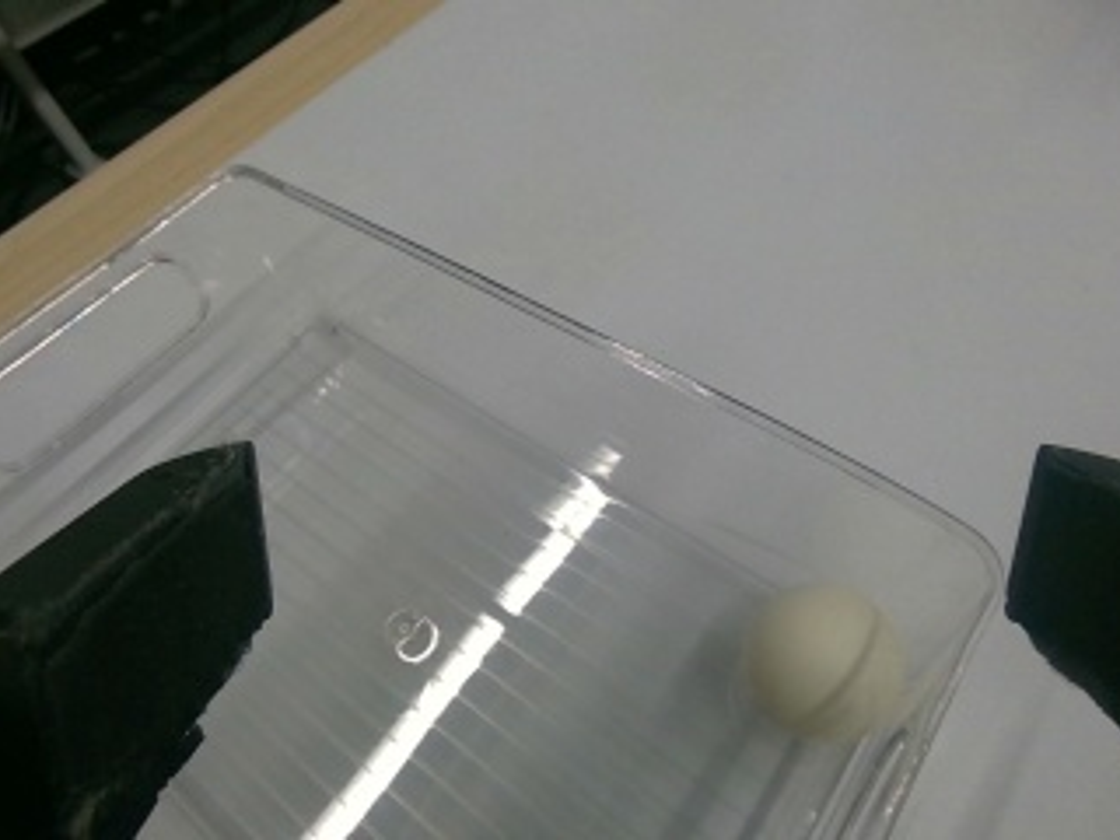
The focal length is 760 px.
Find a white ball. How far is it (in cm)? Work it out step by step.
Location: (824, 656)
Edges: (745, 654), (906, 670)
Size in pixels = sqrt((906 - 745)^2 + (670 - 654)^2) = 162 px
Real size ≈ 4.1 cm
Distance from the camera = focal length * real size / size in pixels = 760 * 4.1 / 162 = 19.2 cm
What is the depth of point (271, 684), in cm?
23.7
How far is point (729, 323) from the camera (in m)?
0.299
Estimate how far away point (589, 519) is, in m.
0.257
